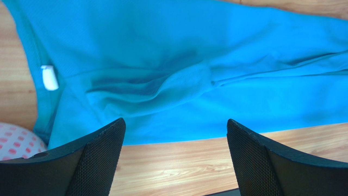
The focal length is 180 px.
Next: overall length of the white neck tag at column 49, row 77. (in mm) 29mm
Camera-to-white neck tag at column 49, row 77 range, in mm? 192mm
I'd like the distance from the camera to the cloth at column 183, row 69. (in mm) 224mm
